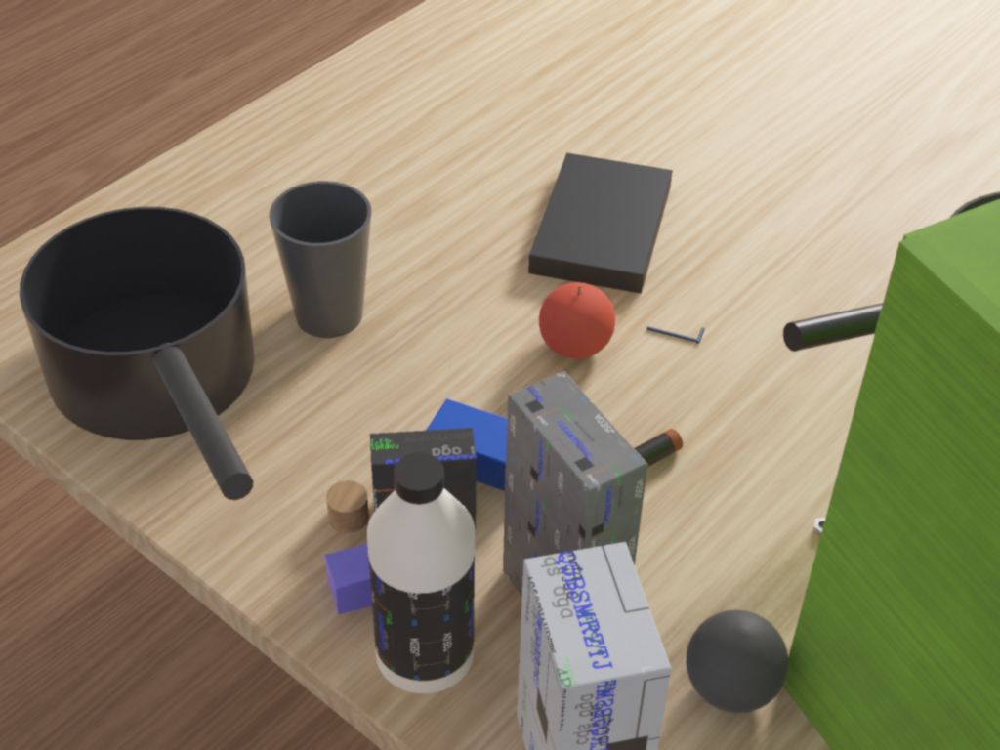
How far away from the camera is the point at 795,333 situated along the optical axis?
3.565ft

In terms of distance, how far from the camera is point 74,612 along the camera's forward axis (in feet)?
6.506

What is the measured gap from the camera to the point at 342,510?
108.8 cm

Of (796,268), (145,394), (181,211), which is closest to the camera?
(145,394)

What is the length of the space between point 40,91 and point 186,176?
1555 millimetres

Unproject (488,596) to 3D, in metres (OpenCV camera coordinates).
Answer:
(-0.008, 0.156, 1.066)

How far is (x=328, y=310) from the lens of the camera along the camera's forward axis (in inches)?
47.99

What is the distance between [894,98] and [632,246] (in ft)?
1.243

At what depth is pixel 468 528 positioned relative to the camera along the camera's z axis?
36.72 inches

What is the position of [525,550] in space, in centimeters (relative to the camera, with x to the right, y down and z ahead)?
(1.8, 11.9, 102.5)

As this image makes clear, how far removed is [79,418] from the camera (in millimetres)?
1163

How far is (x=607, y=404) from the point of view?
1199mm

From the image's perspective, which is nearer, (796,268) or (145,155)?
(796,268)

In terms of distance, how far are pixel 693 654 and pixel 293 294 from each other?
0.452 metres

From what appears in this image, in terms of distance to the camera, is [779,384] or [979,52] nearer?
[779,384]

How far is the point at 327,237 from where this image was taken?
1.247 meters

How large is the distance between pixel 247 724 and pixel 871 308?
1.069 m

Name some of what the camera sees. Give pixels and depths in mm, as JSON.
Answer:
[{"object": "hex key", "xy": [678, 335], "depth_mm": 1252}, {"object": "bottle", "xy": [422, 579], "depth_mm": 920}]
